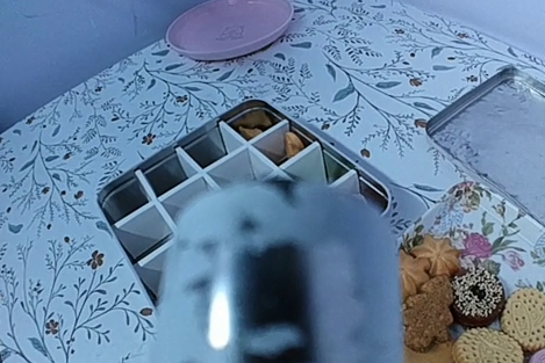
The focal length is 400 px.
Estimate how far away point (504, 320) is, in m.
0.227
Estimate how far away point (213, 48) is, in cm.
56.5
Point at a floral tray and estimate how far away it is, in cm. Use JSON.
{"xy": [497, 238], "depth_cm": 28.4}
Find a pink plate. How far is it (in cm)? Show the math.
Position in the image: (227, 28)
Edge pixels: (170, 44), (293, 8)
Apparent size = sqrt((293 - 170)^2 + (44 - 8)^2) = 128 px
Actual size ≈ 19.5 cm
Depth = focal length * actual size / apparent size = 400 * 19.5 / 128 = 60.9 cm
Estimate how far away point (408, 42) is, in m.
0.503
